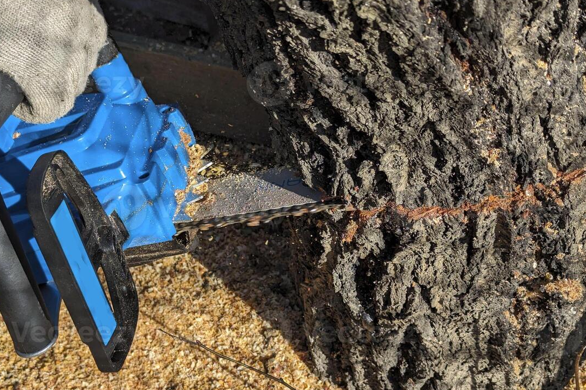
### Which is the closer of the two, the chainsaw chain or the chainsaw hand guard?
the chainsaw hand guard

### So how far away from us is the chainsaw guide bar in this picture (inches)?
approximately 25.2 in

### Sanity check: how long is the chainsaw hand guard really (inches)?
approximately 5.6 in

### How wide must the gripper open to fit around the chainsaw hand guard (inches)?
approximately 2.1 in

